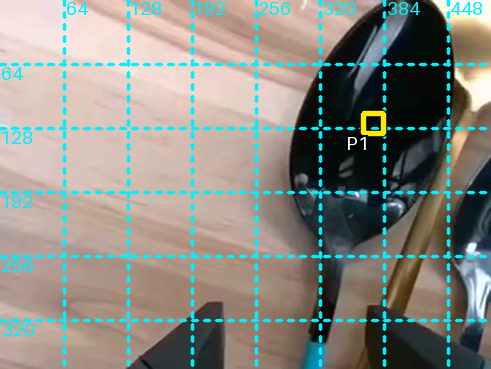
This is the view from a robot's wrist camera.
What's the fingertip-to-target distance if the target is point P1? The gap is 5.3 centimeters.
